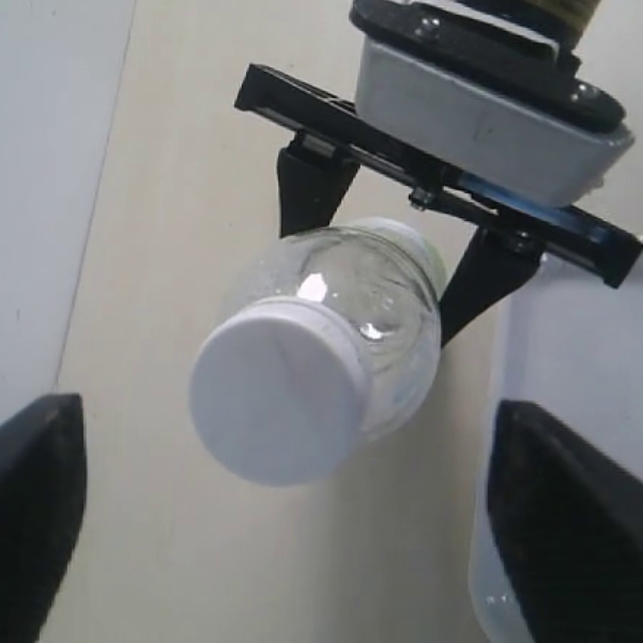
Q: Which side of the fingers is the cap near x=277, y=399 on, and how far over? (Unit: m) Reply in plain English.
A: 0.004m to the left, more or less.
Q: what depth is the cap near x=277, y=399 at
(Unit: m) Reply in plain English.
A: 0.148m from the camera.
